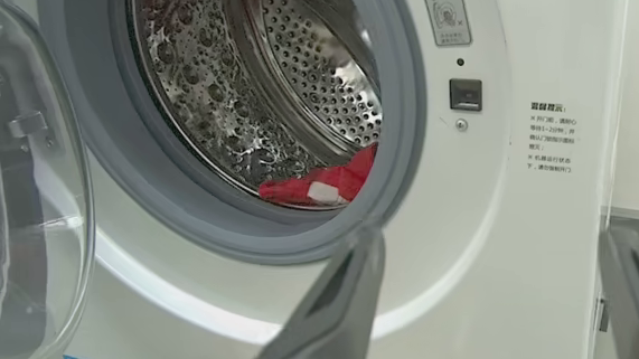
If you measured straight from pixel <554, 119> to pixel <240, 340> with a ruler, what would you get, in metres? 0.352m
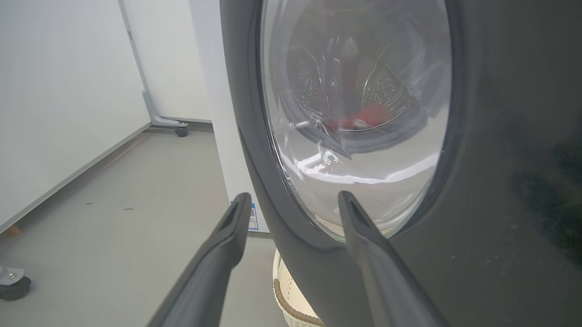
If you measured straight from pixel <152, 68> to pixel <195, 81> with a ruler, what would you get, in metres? 0.207m
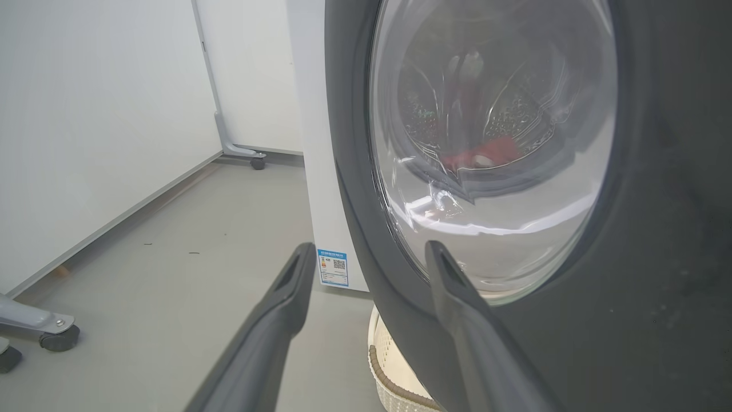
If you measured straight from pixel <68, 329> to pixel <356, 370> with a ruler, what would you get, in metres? 0.565m
